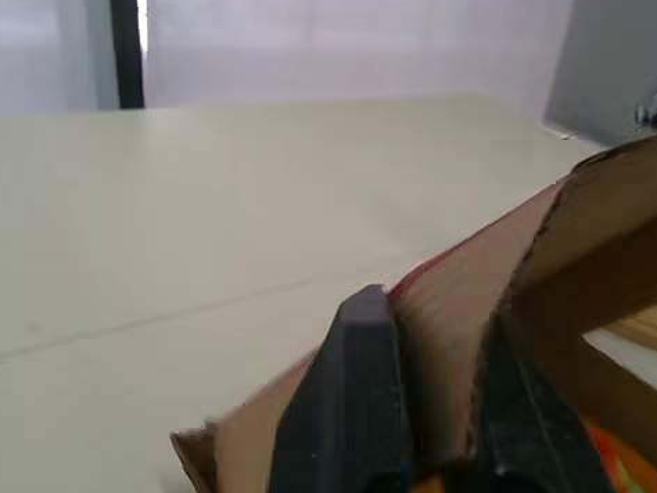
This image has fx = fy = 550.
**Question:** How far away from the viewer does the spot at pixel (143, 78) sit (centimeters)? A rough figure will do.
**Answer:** 75 cm

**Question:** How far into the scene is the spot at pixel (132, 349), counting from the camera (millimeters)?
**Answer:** 298 mm

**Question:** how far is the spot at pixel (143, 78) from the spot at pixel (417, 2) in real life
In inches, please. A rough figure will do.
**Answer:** 17 in

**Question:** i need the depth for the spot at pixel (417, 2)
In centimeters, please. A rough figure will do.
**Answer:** 85 cm

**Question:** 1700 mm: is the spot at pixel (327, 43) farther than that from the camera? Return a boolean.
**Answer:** false

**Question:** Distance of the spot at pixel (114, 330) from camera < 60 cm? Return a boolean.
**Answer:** true

